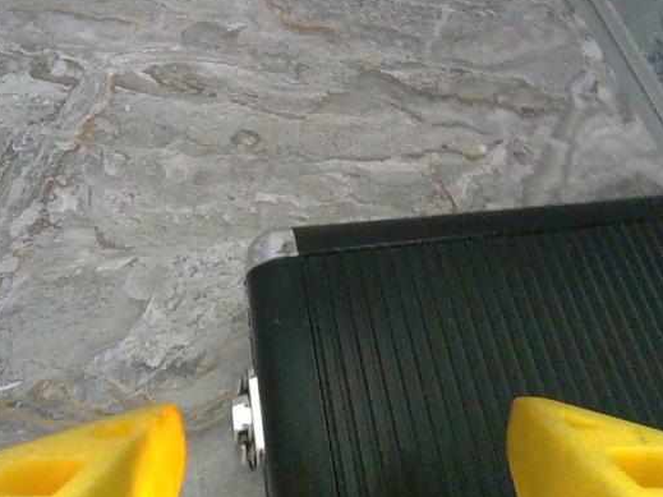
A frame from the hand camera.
measured depth of the surface at (630, 10) - 37.3 centimetres
camera-to-black ribbed case seen at (506, 339) distance - 14.1 centimetres
the surface at (70, 74) / the surface at (18, 64) distance - 2.7 centimetres
sensor-to-surface at (551, 451) distance - 7.6 centimetres
the surface at (31, 337) depth estimate - 19.4 centimetres
less depth (the surface at (70, 74) vs the surface at (468, 385)) - the surface at (468, 385)
the surface at (18, 64) depth value - 25.4 centimetres
